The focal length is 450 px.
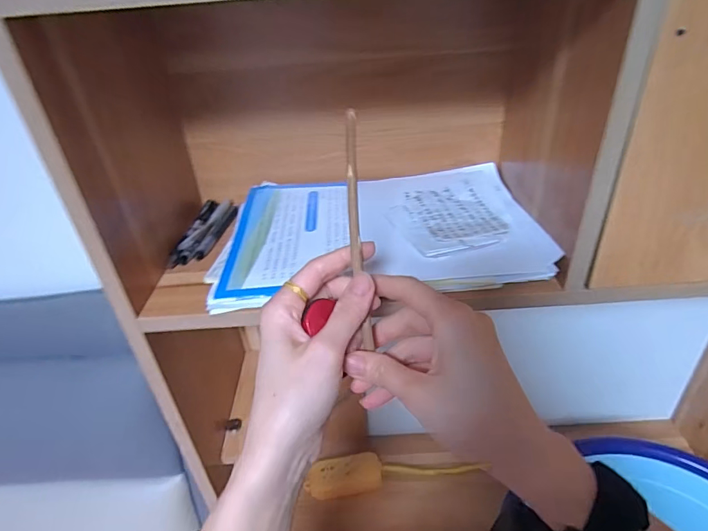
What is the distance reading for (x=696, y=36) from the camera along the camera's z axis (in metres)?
0.27

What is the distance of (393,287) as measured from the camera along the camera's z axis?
11.55 inches

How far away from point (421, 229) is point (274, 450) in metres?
0.26

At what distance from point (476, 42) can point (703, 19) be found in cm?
25.7

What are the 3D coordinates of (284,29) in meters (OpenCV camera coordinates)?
(-0.074, -0.249, 0.474)

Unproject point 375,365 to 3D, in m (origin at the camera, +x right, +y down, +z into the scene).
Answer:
(0.013, 0.063, 0.280)

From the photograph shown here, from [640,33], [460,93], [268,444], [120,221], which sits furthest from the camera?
[460,93]

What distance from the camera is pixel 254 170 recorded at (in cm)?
55.0

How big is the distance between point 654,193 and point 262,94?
15.66 inches

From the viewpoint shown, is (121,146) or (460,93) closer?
(121,146)

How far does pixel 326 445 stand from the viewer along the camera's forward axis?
2.698ft

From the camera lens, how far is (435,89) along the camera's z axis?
1.731ft

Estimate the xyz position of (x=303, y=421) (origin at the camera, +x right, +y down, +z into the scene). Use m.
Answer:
(-0.028, 0.086, 0.246)

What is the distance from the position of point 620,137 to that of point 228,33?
0.38 metres

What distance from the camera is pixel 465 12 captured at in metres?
0.48

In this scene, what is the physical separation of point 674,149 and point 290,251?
32.0cm

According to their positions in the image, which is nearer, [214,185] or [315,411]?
[315,411]

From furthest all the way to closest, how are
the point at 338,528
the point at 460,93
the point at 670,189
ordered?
the point at 338,528, the point at 460,93, the point at 670,189

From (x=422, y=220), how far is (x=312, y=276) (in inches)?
7.39

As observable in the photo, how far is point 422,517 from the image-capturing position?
0.72m

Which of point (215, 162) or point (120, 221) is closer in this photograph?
point (120, 221)

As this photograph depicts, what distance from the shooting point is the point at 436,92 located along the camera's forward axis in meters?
0.53

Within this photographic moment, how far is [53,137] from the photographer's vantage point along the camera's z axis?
11.96 inches
